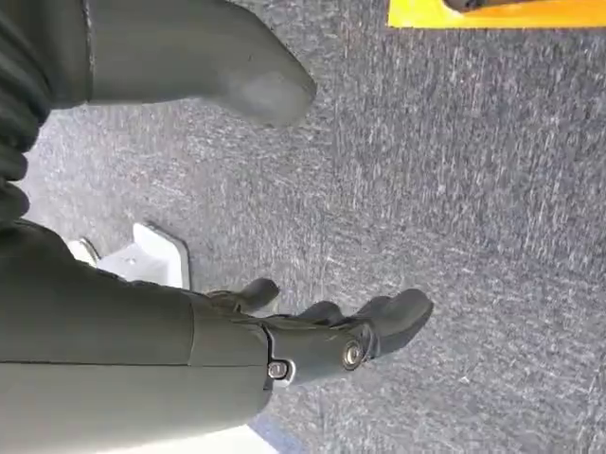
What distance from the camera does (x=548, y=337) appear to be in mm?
617

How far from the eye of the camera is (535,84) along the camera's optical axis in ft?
1.760

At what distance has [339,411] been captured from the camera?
101.6 centimetres

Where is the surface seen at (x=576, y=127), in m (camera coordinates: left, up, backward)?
(-0.357, 0.131, -0.519)

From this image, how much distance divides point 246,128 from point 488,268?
603mm

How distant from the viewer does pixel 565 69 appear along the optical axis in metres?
0.510

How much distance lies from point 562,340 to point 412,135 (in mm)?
395

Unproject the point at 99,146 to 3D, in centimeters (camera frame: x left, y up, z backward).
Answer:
(74.0, 29.6, -151.6)

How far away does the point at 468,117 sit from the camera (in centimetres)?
60.9

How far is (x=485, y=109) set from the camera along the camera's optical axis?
1.932 feet

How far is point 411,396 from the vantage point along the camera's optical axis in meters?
0.841

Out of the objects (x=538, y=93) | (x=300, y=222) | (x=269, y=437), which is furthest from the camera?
(x=269, y=437)

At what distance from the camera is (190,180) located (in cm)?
117.4

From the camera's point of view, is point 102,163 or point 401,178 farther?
point 102,163

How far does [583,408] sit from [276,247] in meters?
0.676

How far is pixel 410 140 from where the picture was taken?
0.683m

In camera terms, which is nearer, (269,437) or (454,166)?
(454,166)

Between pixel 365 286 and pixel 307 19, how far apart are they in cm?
52.8

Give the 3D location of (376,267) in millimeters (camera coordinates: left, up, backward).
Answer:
(-146, -80, -809)

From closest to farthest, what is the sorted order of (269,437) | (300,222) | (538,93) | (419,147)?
(538,93) < (419,147) < (300,222) < (269,437)

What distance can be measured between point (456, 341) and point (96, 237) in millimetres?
1607

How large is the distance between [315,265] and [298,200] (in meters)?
0.150
